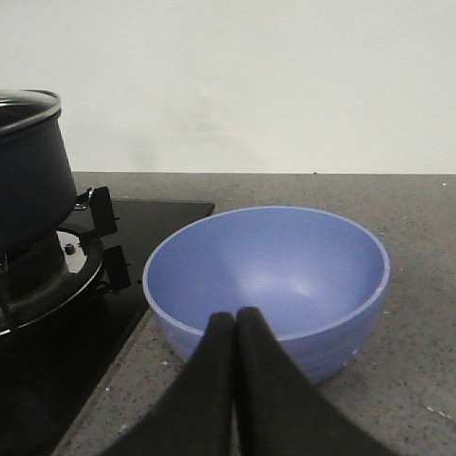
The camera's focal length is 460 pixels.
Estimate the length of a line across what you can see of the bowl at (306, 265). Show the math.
Physical size ≈ 14.1 cm
Edge pixels: (145, 265), (380, 308)
Apparent size = √((380 − 145)² + (308 − 265)²) = 239 px
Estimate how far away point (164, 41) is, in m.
0.56
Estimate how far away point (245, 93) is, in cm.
56.7
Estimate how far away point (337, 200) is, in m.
0.51
